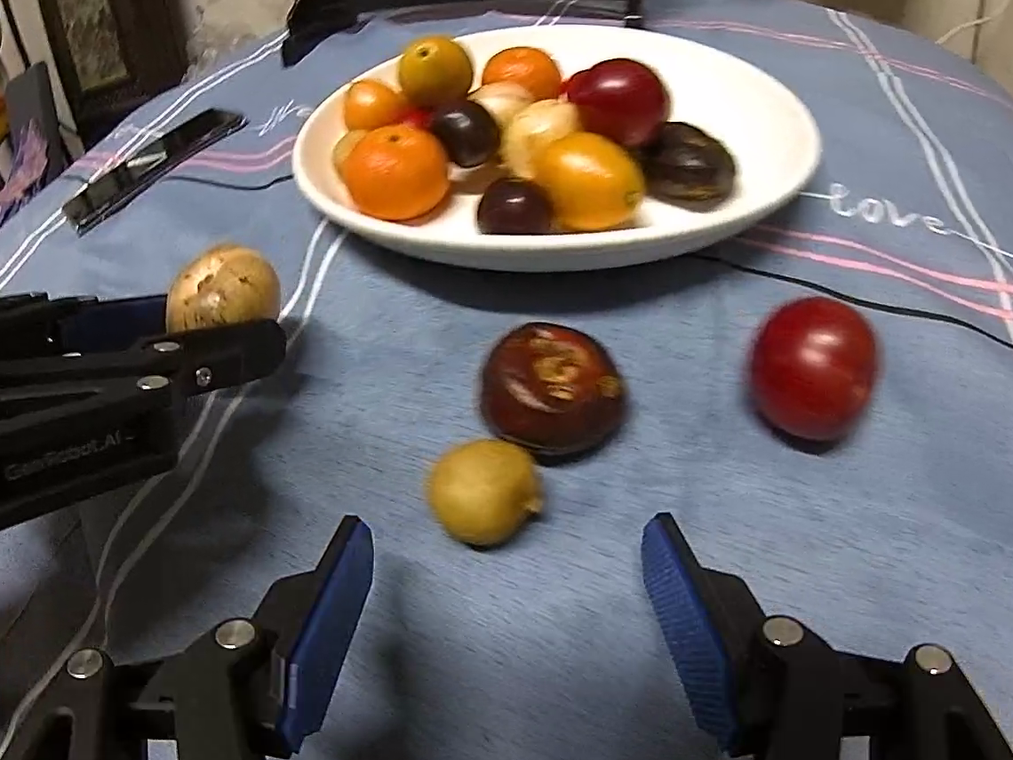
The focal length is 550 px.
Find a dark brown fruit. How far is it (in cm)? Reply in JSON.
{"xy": [549, 386], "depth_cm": 14.7}
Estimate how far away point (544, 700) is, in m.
0.112
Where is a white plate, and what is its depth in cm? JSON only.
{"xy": [727, 97], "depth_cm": 25.7}
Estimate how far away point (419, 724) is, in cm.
10.9
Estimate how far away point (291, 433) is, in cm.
16.7
